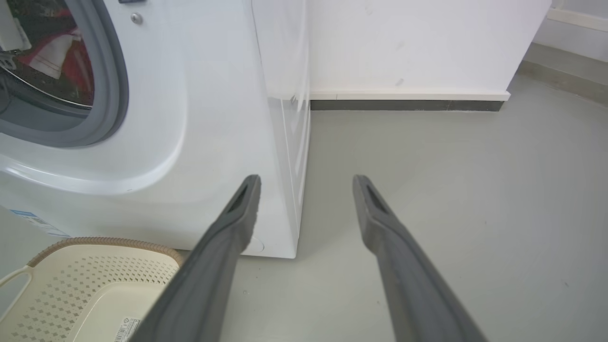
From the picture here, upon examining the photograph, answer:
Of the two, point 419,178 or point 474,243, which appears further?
point 419,178

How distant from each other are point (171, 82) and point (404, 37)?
0.70m

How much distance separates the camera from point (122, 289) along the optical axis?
0.47 m

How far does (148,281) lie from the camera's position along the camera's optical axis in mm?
463

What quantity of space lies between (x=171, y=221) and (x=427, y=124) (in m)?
0.81

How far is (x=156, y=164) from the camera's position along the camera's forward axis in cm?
31.7

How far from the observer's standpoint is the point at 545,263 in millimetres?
451

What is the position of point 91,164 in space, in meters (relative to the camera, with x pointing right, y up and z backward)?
(-0.315, 0.006, -0.337)

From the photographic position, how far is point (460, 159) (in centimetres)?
67.0

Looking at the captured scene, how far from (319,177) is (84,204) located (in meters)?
0.51

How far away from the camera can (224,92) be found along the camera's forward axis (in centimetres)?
20.8

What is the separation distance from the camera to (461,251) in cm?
48.7

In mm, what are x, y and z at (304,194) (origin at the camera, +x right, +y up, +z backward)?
(6, -70, -625)

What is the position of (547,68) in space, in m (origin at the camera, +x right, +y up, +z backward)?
(1.027, 0.420, -0.910)

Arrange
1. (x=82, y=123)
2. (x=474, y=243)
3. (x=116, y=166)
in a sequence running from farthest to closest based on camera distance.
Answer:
1. (x=474, y=243)
2. (x=116, y=166)
3. (x=82, y=123)

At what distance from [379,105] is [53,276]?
0.97m

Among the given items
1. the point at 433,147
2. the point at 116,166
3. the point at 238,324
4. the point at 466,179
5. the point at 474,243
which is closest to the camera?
the point at 116,166

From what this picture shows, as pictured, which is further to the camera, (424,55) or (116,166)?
(424,55)

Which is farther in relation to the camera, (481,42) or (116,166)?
(481,42)

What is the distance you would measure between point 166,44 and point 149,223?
339 mm

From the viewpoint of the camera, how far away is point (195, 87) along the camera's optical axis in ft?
0.68

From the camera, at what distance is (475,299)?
42.4 cm

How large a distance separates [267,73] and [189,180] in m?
0.18
